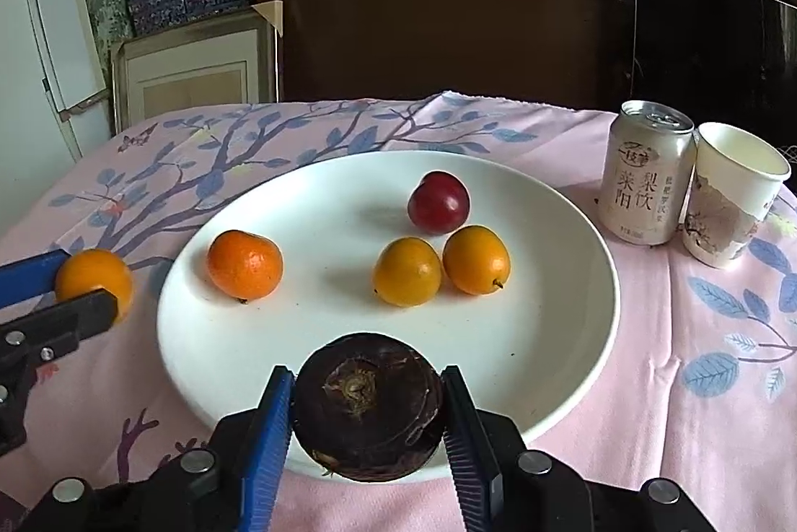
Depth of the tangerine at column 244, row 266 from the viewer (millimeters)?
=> 240 mm
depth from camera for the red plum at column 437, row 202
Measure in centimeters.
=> 27.3 cm
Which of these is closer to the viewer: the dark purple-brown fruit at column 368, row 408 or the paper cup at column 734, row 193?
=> the dark purple-brown fruit
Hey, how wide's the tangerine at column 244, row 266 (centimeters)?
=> 4.7 cm
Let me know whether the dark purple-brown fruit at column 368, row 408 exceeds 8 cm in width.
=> no
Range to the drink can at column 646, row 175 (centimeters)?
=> 23.9 cm
